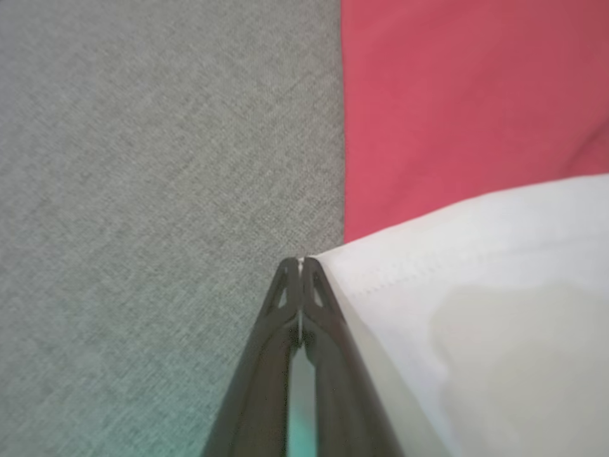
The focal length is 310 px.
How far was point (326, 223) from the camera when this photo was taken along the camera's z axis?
107 millimetres

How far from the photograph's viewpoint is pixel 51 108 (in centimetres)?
11.5

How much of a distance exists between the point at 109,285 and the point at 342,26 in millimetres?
132

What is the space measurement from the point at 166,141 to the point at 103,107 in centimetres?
3.0

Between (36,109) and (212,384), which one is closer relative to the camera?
(212,384)

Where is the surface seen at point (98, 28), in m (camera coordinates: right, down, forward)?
(-0.085, -0.083, 0.126)

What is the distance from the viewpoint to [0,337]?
0.092 metres

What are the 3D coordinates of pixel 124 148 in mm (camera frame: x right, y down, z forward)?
(-65, -29, 111)

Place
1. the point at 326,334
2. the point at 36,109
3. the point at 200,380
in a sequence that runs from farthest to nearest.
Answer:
1. the point at 36,109
2. the point at 200,380
3. the point at 326,334

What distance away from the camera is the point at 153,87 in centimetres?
11.8

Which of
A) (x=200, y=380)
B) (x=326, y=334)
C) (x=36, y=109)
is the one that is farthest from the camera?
(x=36, y=109)

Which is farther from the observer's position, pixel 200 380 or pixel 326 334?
pixel 200 380

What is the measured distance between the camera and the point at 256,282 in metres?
0.101

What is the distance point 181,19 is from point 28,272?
4.46 inches

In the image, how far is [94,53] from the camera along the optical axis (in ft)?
0.401

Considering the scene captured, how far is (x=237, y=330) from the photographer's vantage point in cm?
9.7

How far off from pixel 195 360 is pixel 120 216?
0.179 feet

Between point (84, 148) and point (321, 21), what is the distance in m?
0.105

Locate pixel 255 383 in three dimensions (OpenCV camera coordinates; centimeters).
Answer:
(-1.0, 3.1, 6.0)

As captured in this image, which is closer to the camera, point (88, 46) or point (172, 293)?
point (172, 293)

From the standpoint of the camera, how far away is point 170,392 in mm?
91

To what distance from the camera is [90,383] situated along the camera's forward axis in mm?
90

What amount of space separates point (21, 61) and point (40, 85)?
1.6 cm
